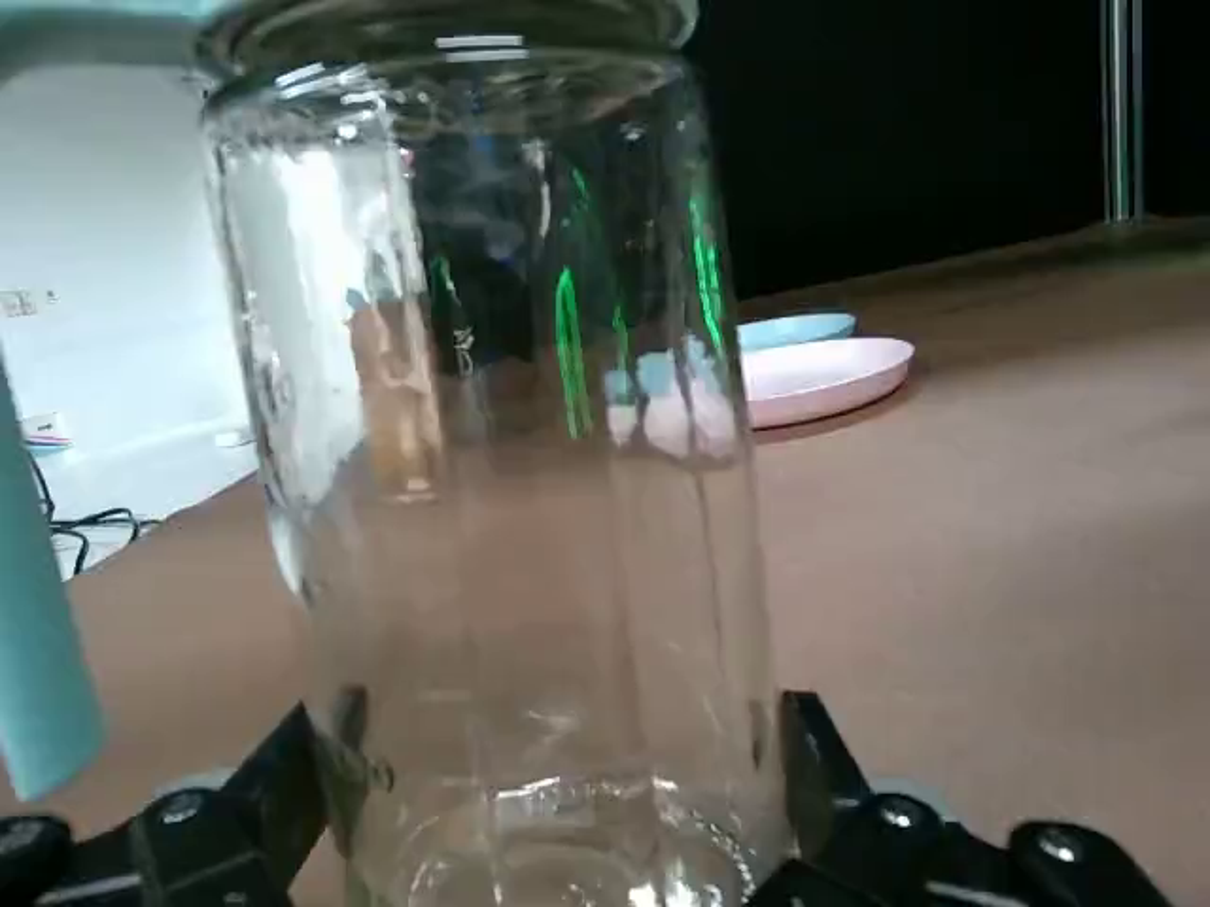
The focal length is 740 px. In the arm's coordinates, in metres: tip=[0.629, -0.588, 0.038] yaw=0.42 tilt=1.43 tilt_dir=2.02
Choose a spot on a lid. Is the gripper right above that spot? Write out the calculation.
Lid: at (40, 624)
Going straight down, the gripper lands at: (609, 841)
Gap right in the image ≈ -0.072 m
Gap up in the image ≈ -0.032 m (as if seen from straight overhead; perspective puts the point's pixel above the landing spot)
Image right, in the arm's axes = (cos(yaw), sin(yaw)) = (cos(0.42), sin(0.42)) = (0.913, 0.408)
Image up, in the arm's axes = (-sin(yaw), cos(yaw)) = (-0.408, 0.913)
Move = gap right × image right + gap up × image up = -0.072 × (0.913, 0.408) + (-0.032) × (-0.408, 0.913) = (-0.053, -0.059) m
New position = tip + move = (0.629, -0.588) + (-0.053, -0.059) = (0.576, -0.647) m
Distance to move = √((-0.053)² + (-0.059)²) = 0.079 m
Lined up (within 0.02 m)? 0.079 ≥ 0.02, so no
